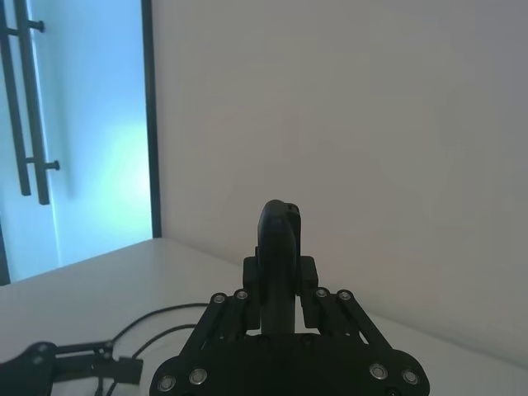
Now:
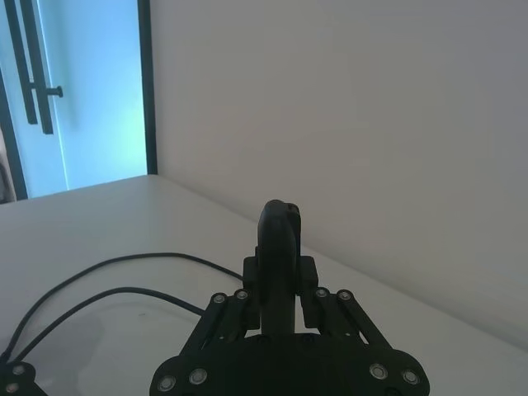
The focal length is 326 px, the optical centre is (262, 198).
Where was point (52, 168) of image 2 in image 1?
[44, 236]
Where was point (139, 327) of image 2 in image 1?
hidden
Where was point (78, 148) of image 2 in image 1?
[74, 216]
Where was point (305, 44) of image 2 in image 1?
[292, 136]
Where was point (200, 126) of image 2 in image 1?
[205, 196]
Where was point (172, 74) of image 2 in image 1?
[178, 154]
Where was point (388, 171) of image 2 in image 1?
[363, 226]
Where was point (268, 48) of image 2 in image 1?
[262, 137]
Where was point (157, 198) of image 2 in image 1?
[173, 260]
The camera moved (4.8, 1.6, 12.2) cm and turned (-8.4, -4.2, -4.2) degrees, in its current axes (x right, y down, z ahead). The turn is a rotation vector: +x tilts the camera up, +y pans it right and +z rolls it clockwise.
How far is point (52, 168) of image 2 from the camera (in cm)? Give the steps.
Match in image 1: (44, 236)
Lens distortion: small
Corrected for the turn = (44, 236) rotated by (8.4, 4.2, 4.2) degrees = (77, 173)
Parallax in x = 77 − 52 = 25 px
Pixels from centre = 77 − 262 = -185 px
Depth = (focal length × move right − pixels from centre × move ahead) ÷ parallax = (326 × 4.8 − (-185) × 12.2) ÷ 25 = (1564.8 − (-2257)) ÷ 25 = 3821.8 ÷ 25 = 152.9 cm
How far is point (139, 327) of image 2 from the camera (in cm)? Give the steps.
Match in image 1: hidden, so can't triangulate
Depth ≈ 28.7 cm
